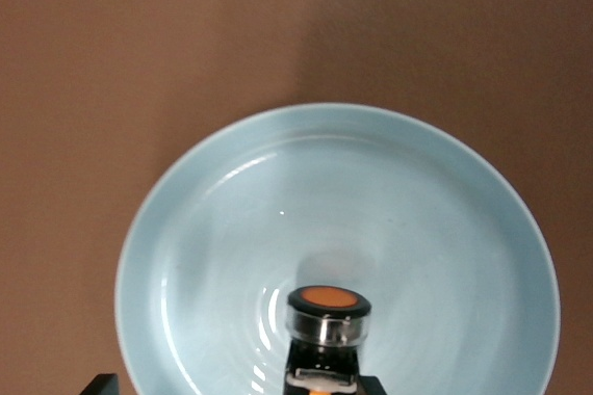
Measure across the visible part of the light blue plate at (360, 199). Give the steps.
True size: about 18.2 cm
Edges: (119, 338), (547, 249)
Size in the image = sqrt((547 - 119)^2 + (338 - 249)^2) = 437 px
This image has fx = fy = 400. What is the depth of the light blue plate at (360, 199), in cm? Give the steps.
Depth = focal length * true size / size in the image = 400 * 18.2 / 437 = 16.7 cm
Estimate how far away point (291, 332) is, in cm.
16.2
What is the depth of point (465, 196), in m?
0.160
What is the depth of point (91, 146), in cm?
19.1
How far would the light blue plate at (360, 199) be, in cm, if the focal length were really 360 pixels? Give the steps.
Depth = focal length * true size / size in the image = 360 * 18.2 / 437 = 15.0 cm
